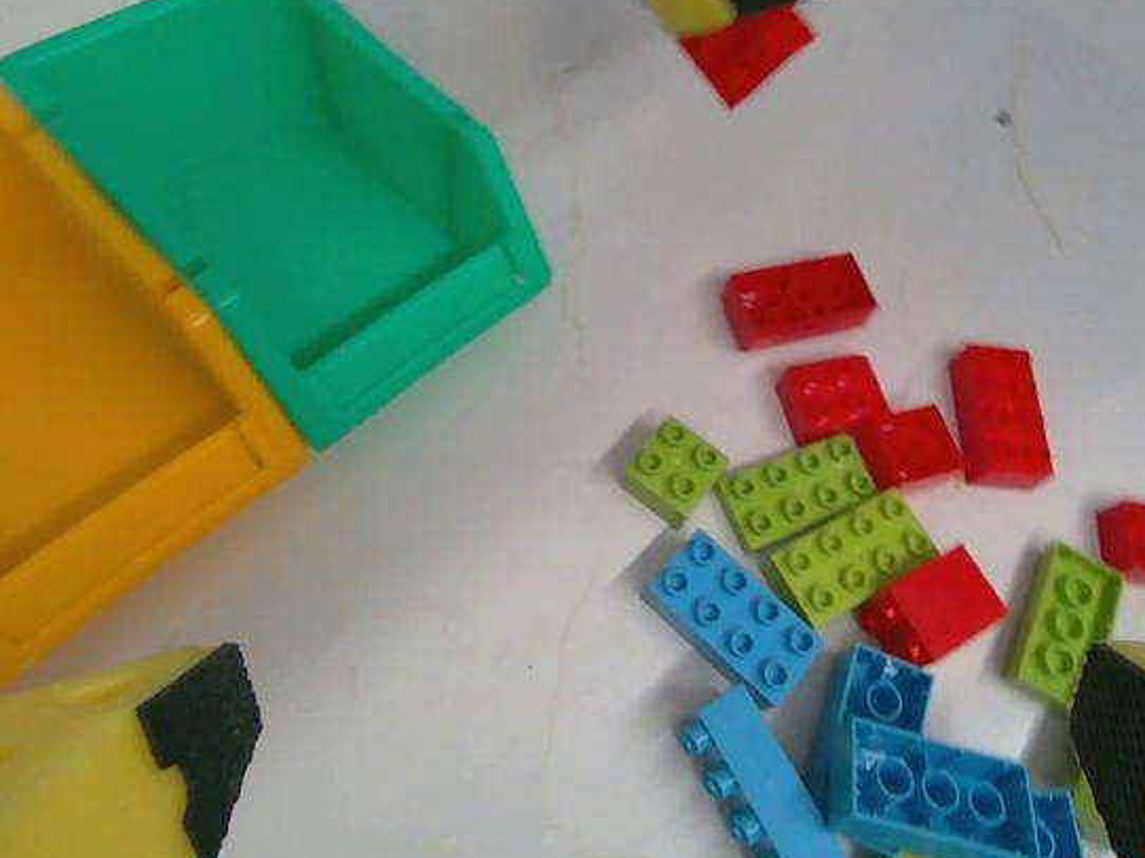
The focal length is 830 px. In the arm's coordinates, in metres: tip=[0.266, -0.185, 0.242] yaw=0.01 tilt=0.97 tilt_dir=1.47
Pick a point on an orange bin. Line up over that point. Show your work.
Orange bin: pixel (123, 430)
Going straight down, the gripper lands at: (557, 793)
Offset right in the image ≈ -0.177 m
Offset up in the image ≈ 0.126 m
Image right, in the arm's axes = (cos(yaw), sin(yaw)) = (cos(0.01), sin(0.01)) = (1.000, 0.010)
Image up, in the arm's axes = (-sin(yaw), cos(yaw)) = (-0.010, 1.000)
Move = offset right × image right + offset up × image up = -0.177 × (1.000, 0.010) + 0.126 × (-0.010, 1.000) = (-0.178, 0.124) m
Target = tip + move = (0.266, -0.185) + (-0.178, 0.124) = (0.088, -0.061) m
Length of the move = √((-0.178)² + 0.124²) = 0.217 m
Lined up to begin with (within 0.02 m)? 0.217 ≥ 0.02, so no
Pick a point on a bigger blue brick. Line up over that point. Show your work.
Bigger blue brick: pixel (776, 821)
Going straight down, the gripper lands at: (557, 793)
Offset right in the image ≈ 0.070 m
Offset up in the image ≈ -0.010 m
Image right, in the arm's axes = (cos(yaw), sin(yaw)) = (cos(0.01), sin(0.01)) = (1.000, 0.010)
Image up, in the arm's axes = (-sin(yaw), cos(yaw)) = (-0.010, 1.000)
Move = offset right × image right + offset up × image up = 0.070 × (1.000, 0.010) + (-0.010) × (-0.010, 1.000) = (0.070, -0.009) m
Target = tip + move = (0.266, -0.185) + (0.070, -0.009) = (0.336, -0.194) m
Length of the move = √(0.070² + (-0.009)²) = 0.071 m
Lined up to begin with (within 0.02 m)? 0.071 ≥ 0.02, so no
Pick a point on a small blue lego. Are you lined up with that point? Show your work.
Small blue lego: pixel (1057, 816)
Going straight down, the gripper lands at: (557, 793)
Offset right in the image ≈ 0.173 m
Offset up in the image ≈ -0.008 m
Image right, in the arm's axes = (cos(yaw), sin(yaw)) = (cos(0.01), sin(0.01)) = (1.000, 0.010)
Image up, in the arm's axes = (-sin(yaw), cos(yaw)) = (-0.010, 1.000)
Move = offset right × image right + offset up × image up = 0.173 × (1.000, 0.010) + (-0.008) × (-0.010, 1.000) = (0.173, -0.006) m
Target = tip + move = (0.266, -0.185) + (0.173, -0.006) = (0.439, -0.191) m
Length of the move = √(0.173² + (-0.006)²) = 0.173 m
Lined up (within 0.02 m)? 0.173 ≥ 0.02, so no
